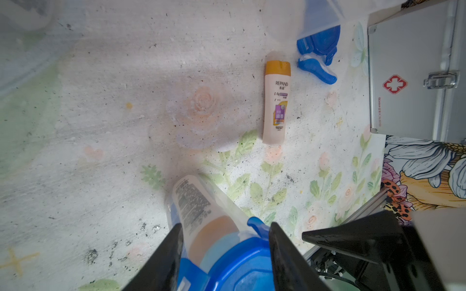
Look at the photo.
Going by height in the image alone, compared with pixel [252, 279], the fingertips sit higher.
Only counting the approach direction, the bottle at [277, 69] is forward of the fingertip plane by 198 millimetres.
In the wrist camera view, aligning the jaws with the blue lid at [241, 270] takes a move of 8 millimetres right and 23 millimetres down.
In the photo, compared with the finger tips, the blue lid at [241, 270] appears lower.
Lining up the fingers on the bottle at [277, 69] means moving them 73 millimetres right and 68 millimetres up.
